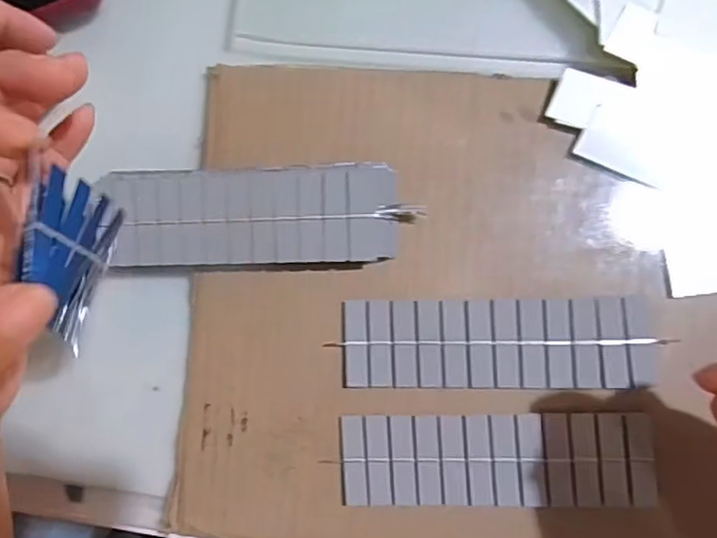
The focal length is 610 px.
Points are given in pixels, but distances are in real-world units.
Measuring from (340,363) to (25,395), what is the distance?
0.503 feet

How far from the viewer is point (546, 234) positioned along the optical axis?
296 mm

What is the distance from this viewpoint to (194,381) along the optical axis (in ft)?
0.911

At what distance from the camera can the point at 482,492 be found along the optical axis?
0.907 feet

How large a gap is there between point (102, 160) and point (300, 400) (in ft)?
0.494

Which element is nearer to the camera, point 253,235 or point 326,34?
point 253,235

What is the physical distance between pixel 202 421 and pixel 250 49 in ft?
0.603

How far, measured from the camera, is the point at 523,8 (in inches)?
11.96

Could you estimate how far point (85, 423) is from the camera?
0.914 ft

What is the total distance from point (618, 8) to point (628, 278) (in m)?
0.117

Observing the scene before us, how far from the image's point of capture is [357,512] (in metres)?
0.272

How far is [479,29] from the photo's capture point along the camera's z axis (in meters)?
0.305

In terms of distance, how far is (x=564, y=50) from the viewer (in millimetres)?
300

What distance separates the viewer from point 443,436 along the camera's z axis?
10.97 inches

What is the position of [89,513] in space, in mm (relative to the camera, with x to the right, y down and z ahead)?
(-132, 121, 275)

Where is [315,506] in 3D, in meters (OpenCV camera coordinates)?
(-0.021, 0.109, 0.273)

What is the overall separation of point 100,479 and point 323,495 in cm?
11.0

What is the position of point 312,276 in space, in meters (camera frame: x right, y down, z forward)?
(-0.023, 0.004, 0.285)

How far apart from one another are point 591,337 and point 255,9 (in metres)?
0.218

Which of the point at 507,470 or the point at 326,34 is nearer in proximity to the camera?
the point at 507,470

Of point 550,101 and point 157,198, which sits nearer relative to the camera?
point 157,198
